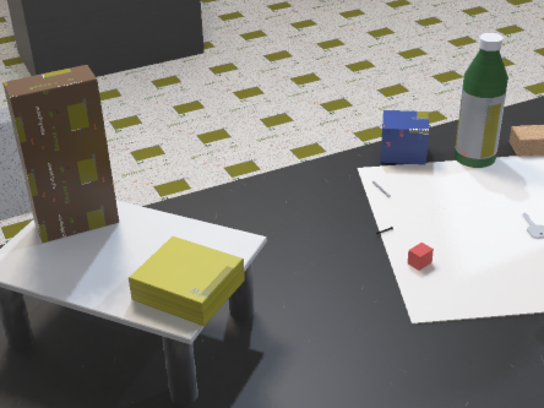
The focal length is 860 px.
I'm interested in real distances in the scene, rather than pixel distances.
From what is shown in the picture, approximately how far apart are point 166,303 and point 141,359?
0.434 ft

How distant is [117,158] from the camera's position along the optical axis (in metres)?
2.75

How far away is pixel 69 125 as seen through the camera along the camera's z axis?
880mm

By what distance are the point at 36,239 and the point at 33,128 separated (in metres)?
0.14

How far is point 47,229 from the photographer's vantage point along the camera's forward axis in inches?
36.68

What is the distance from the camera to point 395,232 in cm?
111.5

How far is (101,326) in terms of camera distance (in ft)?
3.21

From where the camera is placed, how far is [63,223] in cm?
93.7

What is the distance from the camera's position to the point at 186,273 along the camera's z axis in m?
0.84

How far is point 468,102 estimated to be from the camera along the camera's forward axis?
1.19 metres

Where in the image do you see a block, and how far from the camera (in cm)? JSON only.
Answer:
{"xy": [420, 256], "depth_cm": 103.6}

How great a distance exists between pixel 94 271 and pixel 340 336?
0.922 feet

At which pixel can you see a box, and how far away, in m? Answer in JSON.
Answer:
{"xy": [537, 140], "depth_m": 1.251}

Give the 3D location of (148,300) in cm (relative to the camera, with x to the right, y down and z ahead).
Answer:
(-12.2, 9.6, 84.2)

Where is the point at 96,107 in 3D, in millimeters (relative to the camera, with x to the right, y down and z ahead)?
(-182, -100, 883)
